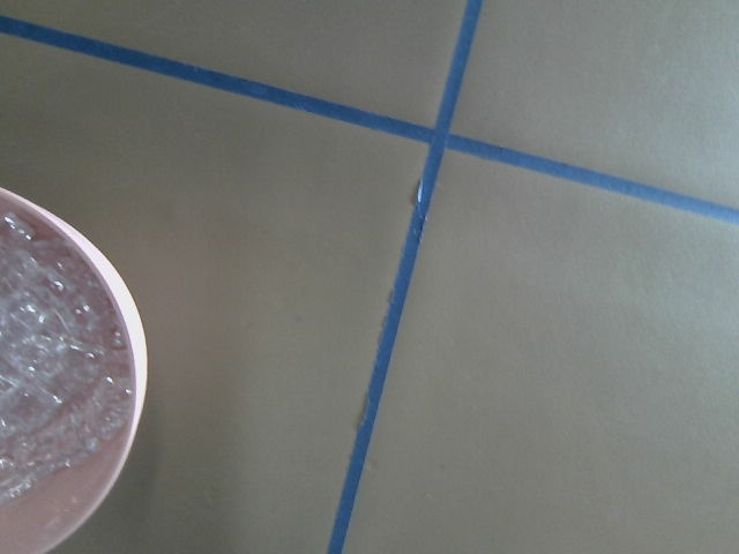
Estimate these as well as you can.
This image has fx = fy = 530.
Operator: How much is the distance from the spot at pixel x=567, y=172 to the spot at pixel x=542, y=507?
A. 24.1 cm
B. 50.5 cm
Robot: A
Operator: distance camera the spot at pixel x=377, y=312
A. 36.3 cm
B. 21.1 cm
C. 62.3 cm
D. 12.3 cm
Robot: A
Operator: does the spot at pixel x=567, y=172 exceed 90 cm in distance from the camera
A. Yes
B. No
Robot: B
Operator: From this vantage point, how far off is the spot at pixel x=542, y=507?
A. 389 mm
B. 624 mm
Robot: A
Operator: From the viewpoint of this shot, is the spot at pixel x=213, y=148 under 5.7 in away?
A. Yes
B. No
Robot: B
